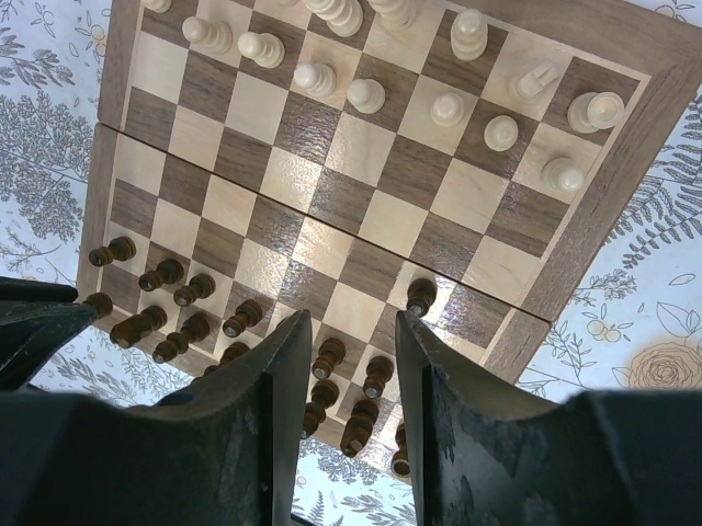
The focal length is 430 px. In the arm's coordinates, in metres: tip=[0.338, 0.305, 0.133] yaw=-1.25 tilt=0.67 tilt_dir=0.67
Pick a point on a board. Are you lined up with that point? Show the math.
Board: at (267, 252)
Where the gripper would land if lowered straight down: (397, 262)
Error right in the picture ≈ -0.077 m
Error up in the picture ≈ 0.002 m
Picture right, in the arm's axes = (cos(yaw), sin(yaw)) = (cos(-1.25), sin(-1.25)) = (0.315, -0.949)
Picture up, in the arm's axes = (-sin(yaw), cos(yaw)) = (0.949, 0.315)
Move = error right × picture right + error up × picture up = -0.077 × (0.315, -0.949) + 0.002 × (0.949, 0.315) = (-0.022, 0.074) m
Target = tip + move = (0.338, 0.305) + (-0.022, 0.074) = (0.316, 0.379) m
Distance to move = √((-0.022)² + 0.074²) = 0.077 m
Lined up (within 0.02 m)? 0.077 ≥ 0.02, so no
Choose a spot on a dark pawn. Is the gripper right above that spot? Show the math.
Dark pawn: at (121, 249)
Where the gripper would land if lowered straight down: (397, 262)
Error right in the picture ≈ -0.174 m
Error up in the picture ≈ 0.002 m
Picture right, in the arm's axes = (cos(yaw), sin(yaw)) = (cos(-1.25), sin(-1.25)) = (0.315, -0.949)
Picture up, in the arm's axes = (-sin(yaw), cos(yaw)) = (0.949, 0.315)
Move = error right × picture right + error up × picture up = -0.174 × (0.315, -0.949) + 0.002 × (0.949, 0.315) = (-0.053, 0.166) m
Target = tip + move = (0.338, 0.305) + (-0.053, 0.166) = (0.285, 0.471) m
Distance to move = √((-0.053)² + 0.166²) = 0.174 m
Lined up (within 0.02 m)? 0.174 ≥ 0.02, so no
